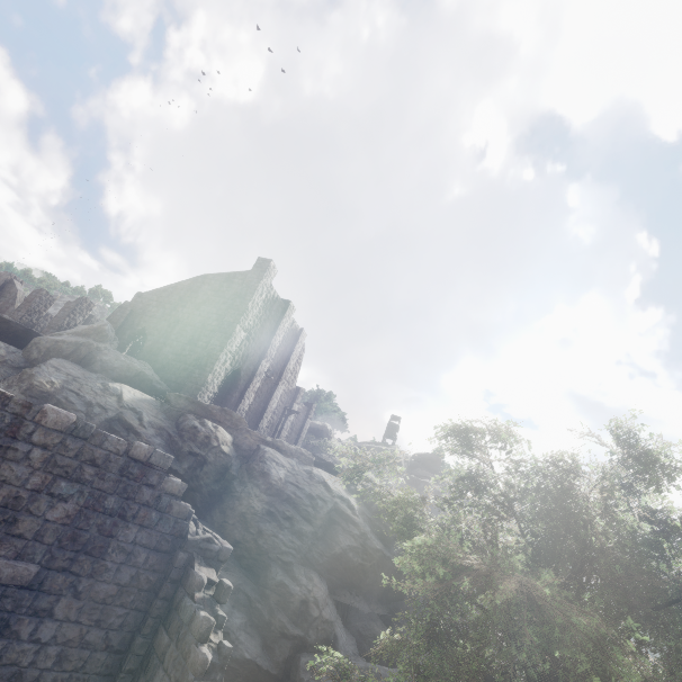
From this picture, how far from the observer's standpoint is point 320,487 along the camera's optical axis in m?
17.9

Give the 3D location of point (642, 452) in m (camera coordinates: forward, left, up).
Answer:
(7.07, -5.80, -2.18)

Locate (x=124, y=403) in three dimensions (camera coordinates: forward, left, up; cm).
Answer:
(1618, 997, -288)

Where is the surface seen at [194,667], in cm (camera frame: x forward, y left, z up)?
(656, 277, -614)

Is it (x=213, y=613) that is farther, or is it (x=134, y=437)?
(x=134, y=437)

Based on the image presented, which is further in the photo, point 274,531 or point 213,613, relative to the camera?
point 274,531

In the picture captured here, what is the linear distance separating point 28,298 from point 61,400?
22.1 metres

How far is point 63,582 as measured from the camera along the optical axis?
7.54m

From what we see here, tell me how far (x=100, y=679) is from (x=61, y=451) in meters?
5.10

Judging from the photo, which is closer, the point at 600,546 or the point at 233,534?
the point at 600,546

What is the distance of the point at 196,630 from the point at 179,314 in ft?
76.2

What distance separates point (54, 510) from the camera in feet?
25.0

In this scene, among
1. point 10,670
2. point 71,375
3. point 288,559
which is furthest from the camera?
point 71,375

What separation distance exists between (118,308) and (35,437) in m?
23.3

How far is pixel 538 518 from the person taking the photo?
6.95 m

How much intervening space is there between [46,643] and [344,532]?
11804 millimetres

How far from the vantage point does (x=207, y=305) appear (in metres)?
26.8

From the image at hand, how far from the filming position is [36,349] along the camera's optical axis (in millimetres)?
17596

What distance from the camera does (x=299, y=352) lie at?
36.5 m

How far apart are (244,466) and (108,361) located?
9.21m

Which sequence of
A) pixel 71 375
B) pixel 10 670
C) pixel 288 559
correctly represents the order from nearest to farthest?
1. pixel 10 670
2. pixel 288 559
3. pixel 71 375

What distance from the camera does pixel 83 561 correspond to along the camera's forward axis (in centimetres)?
783

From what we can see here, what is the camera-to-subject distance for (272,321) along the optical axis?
30.2m
